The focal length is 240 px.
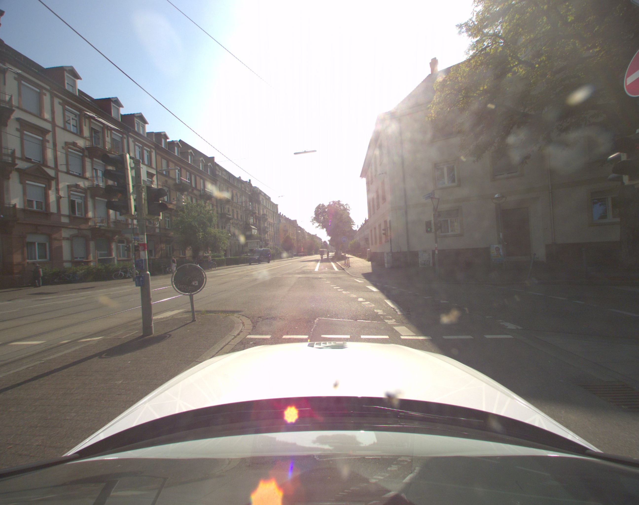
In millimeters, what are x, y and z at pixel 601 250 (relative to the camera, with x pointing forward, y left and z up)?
(11511, -13345, 24)

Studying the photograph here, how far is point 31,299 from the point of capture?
37.5 feet

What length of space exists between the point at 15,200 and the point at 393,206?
2619 centimetres

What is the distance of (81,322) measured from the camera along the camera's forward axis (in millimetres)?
5986

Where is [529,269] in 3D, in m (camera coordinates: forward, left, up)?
(10.74, -9.23, -0.84)

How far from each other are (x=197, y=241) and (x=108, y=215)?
8298mm

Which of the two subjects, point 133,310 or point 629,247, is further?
point 629,247

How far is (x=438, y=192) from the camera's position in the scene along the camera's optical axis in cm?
1510

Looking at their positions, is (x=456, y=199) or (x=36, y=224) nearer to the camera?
(x=456, y=199)

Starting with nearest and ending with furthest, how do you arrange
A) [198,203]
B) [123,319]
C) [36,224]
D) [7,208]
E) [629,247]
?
[123,319] → [629,247] → [7,208] → [36,224] → [198,203]

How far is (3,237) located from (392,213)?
86.0 ft

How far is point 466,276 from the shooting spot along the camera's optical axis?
11.1 m

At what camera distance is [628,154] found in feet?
9.48

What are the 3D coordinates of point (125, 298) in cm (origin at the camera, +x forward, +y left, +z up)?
(982, 814, -191)

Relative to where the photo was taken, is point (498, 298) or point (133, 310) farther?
point (133, 310)

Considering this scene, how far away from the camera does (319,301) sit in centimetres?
705

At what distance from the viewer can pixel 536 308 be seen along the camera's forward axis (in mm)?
5309

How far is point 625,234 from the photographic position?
8.84 metres

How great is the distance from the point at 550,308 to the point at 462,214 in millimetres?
10485

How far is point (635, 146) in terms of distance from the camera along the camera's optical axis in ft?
9.18

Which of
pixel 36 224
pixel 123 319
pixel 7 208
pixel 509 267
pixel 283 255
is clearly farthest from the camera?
pixel 283 255

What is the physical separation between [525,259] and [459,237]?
11.8 feet

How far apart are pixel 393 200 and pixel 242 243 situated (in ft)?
152
